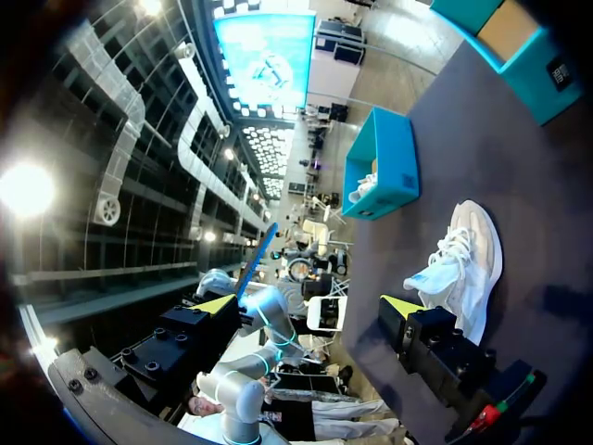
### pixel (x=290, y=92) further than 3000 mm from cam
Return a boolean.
False

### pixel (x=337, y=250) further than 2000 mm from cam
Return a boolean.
True

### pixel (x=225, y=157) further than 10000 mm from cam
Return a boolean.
False

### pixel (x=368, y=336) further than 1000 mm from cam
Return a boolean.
False

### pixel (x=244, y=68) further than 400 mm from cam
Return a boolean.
True

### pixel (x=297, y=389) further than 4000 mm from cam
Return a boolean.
False

